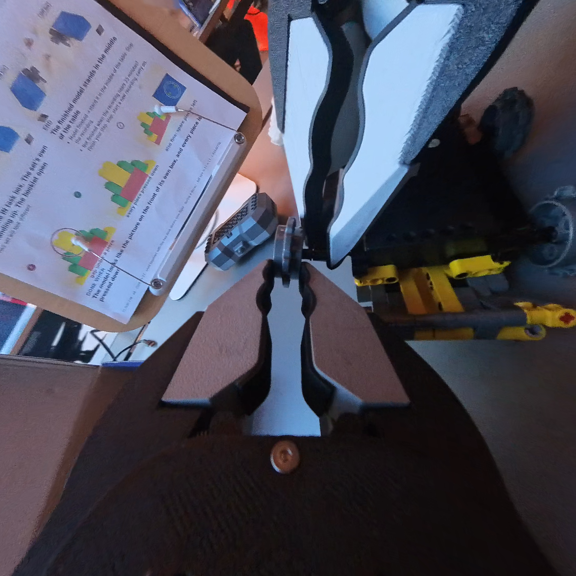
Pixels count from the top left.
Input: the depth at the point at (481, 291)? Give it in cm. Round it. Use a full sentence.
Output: From where the picture was taken, the point at (481, 291) is about 12 cm away.
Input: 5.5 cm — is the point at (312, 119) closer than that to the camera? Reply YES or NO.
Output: NO
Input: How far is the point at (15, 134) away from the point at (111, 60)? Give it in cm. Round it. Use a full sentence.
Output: The Euclidean distance from the point at (15, 134) to the point at (111, 60) measures 12 cm.
